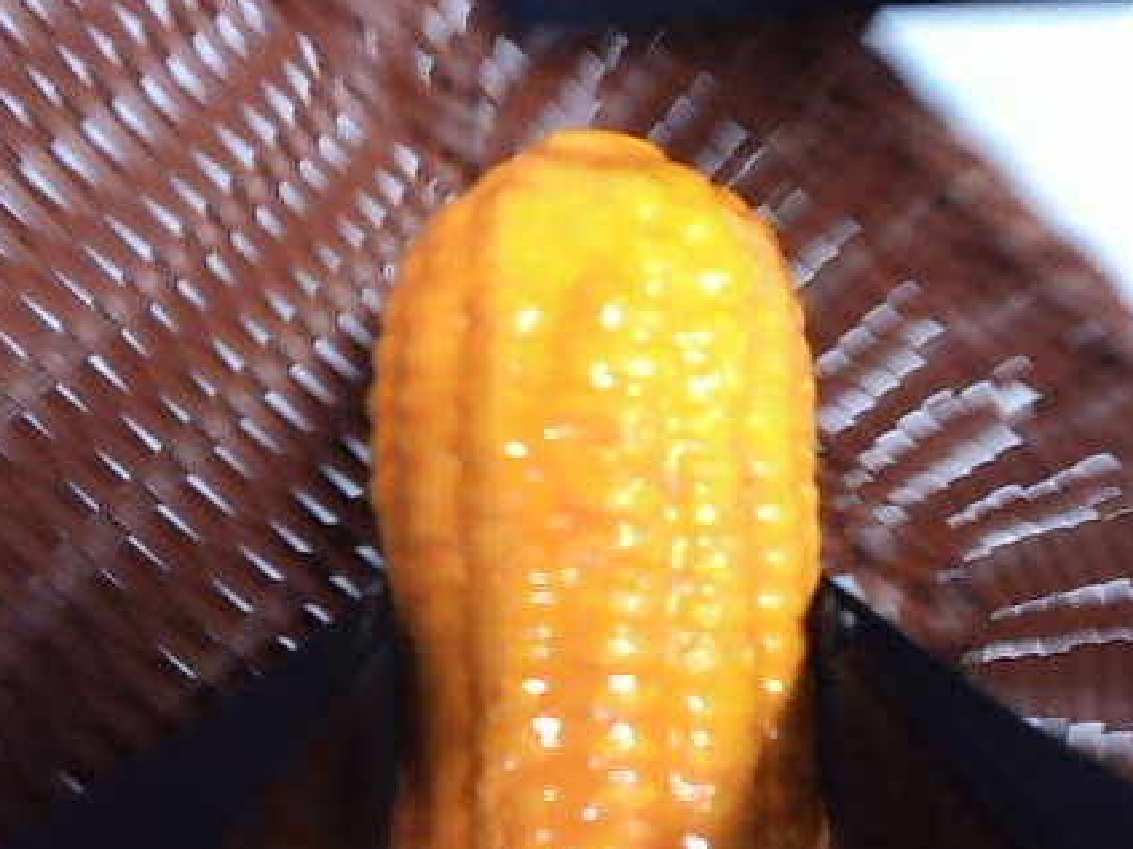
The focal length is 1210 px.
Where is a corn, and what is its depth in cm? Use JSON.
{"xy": [601, 536], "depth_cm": 11.2}
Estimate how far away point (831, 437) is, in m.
0.228
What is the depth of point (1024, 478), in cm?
21.1
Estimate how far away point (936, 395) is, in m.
0.212
